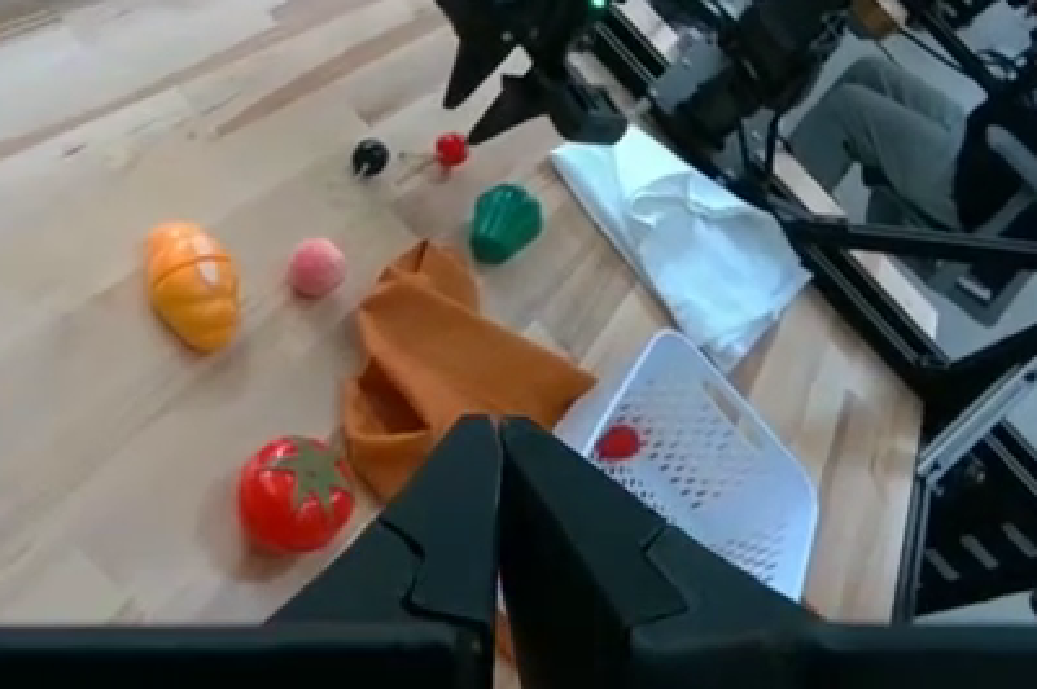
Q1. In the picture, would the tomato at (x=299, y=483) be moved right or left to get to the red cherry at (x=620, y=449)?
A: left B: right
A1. B

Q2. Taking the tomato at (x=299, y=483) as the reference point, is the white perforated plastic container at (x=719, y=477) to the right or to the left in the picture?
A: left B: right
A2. B

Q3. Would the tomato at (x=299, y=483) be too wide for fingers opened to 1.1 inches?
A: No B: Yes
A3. B

